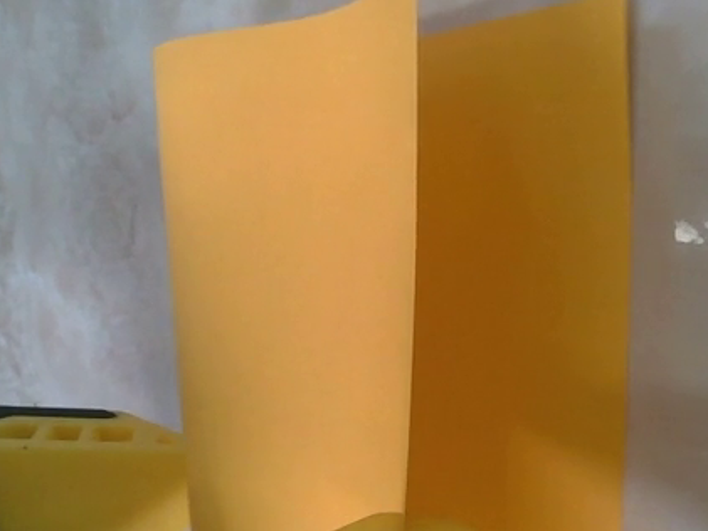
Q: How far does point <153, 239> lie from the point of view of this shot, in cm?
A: 20.9 cm
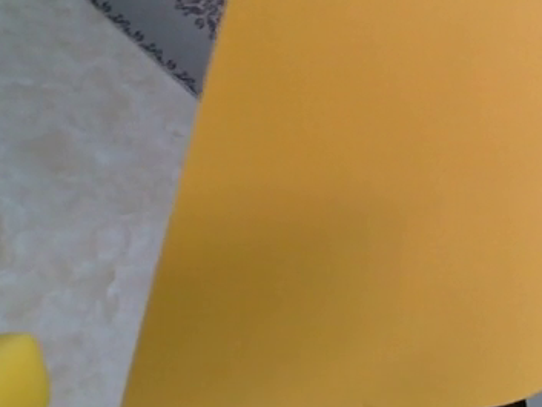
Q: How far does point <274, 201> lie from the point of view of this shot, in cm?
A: 10.1 cm
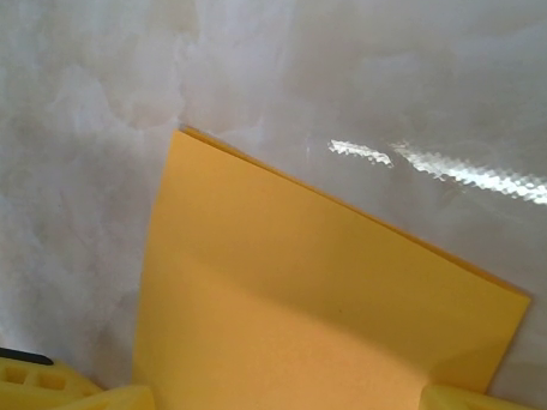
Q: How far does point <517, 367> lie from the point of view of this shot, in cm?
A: 8.1 cm
